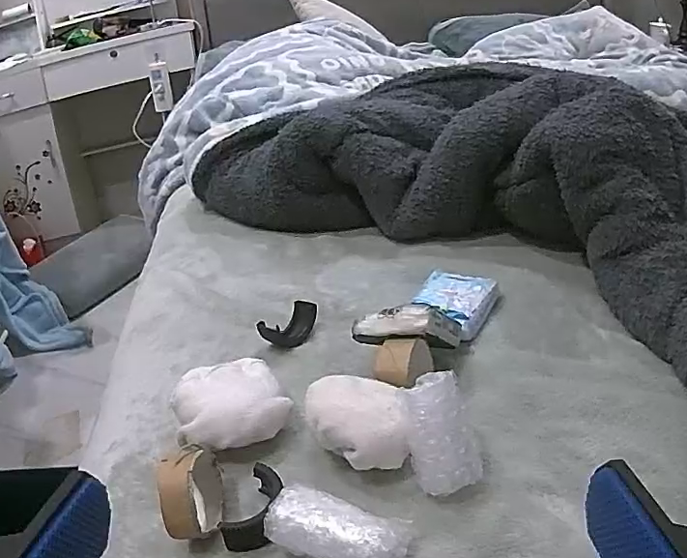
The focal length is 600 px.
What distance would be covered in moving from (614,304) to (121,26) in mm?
1807

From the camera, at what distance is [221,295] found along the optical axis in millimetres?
536

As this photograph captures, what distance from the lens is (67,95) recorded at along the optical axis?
1.62 metres

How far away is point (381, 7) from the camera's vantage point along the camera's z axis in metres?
1.82

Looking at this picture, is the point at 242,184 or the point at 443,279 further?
the point at 242,184

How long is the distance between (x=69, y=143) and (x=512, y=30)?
145.6 cm

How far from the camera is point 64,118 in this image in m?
1.75

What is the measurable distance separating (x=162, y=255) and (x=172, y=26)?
1.24 metres

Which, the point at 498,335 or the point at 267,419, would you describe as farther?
the point at 498,335

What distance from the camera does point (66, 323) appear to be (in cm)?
142.1

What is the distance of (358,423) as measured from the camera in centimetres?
30.2

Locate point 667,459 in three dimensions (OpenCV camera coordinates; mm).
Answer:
(185, 102, 293)

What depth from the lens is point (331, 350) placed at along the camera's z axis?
0.44 meters

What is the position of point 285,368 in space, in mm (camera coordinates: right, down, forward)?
(-42, 65, 426)

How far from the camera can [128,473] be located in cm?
34.5

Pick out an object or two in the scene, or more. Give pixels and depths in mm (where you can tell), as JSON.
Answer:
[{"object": "tape core", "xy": [186, 493], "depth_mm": 270}, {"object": "blue tissue pack", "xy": [455, 300]}]

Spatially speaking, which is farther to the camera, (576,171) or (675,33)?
(675,33)

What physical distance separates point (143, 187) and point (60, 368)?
1.743ft
